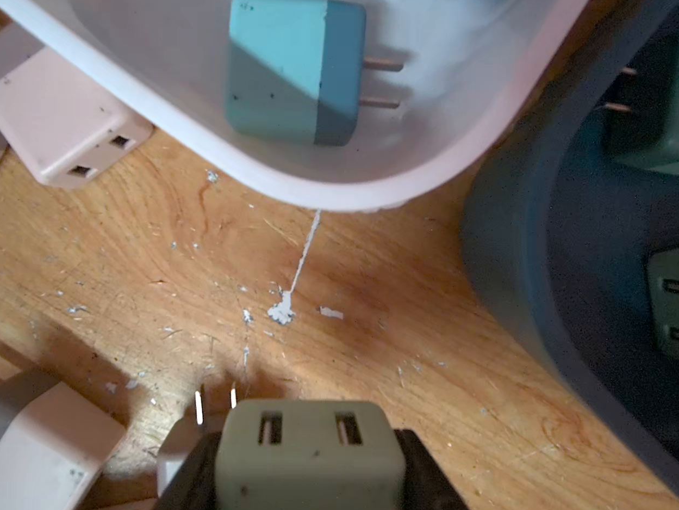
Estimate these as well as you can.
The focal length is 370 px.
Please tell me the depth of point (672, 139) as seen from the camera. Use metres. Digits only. 0.134
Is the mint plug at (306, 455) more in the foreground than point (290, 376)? Yes
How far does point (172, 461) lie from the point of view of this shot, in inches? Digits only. 4.8
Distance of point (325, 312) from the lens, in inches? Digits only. 6.0
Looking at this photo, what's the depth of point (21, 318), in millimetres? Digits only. 139
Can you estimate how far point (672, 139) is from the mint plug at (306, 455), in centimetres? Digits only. 15.3
